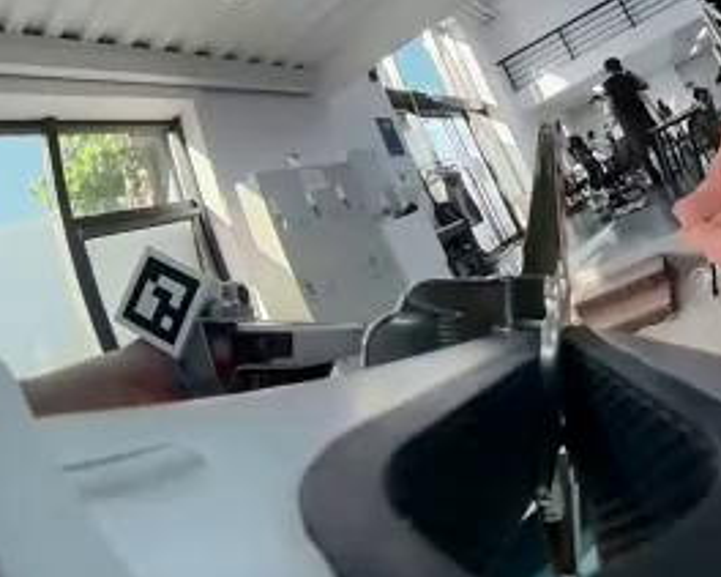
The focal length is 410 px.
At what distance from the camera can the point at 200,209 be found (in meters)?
3.10

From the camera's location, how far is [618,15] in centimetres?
394.0

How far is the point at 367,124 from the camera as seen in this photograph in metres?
4.16

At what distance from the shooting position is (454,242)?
4.30 m

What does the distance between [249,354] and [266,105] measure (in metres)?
3.38

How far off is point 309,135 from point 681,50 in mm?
5073

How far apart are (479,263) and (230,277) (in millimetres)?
2435

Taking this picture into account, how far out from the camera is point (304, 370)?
403 millimetres

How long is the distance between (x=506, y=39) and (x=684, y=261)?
14.527 ft

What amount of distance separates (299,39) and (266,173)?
1.23m

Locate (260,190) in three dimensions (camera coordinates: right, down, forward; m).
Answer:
(-0.618, -0.557, 2.659)

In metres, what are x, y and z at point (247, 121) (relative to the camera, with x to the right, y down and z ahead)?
(-0.923, -1.176, 3.200)

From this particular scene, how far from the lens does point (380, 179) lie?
341.3cm

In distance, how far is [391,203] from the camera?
343.3 cm

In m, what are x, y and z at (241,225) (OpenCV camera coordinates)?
(-0.786, -0.377, 2.947)

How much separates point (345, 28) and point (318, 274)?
1958 millimetres

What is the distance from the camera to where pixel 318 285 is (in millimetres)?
2769

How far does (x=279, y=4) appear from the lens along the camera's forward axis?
253.0 cm
